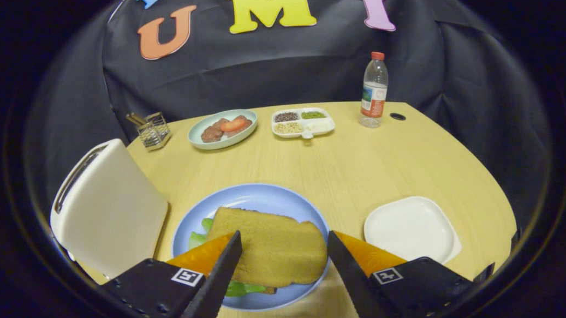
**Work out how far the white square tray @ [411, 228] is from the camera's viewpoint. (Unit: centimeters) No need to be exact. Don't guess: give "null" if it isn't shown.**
18

